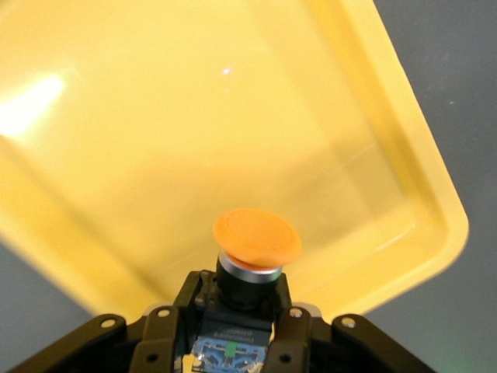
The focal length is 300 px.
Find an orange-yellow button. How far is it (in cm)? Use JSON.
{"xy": [254, 236], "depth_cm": 13.1}
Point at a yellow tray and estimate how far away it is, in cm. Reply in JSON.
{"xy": [154, 116], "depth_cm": 19.9}
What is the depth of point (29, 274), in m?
0.241
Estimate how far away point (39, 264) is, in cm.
20.5
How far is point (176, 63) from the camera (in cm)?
18.7
